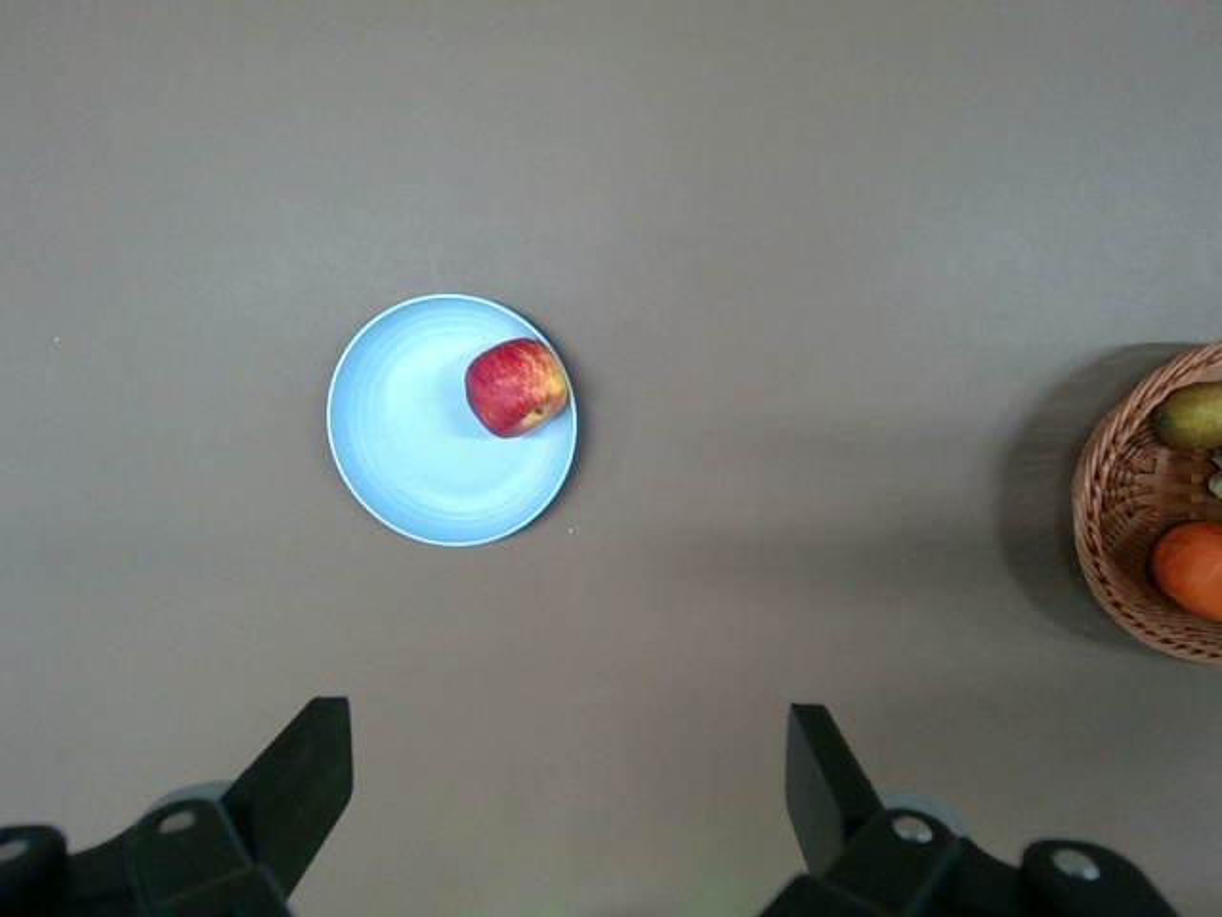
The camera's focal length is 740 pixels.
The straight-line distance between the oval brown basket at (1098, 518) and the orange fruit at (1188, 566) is 6.8 cm.
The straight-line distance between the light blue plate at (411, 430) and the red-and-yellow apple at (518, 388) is 12.3 cm.
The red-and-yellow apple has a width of 7.1 cm.
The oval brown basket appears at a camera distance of 53.7 cm.
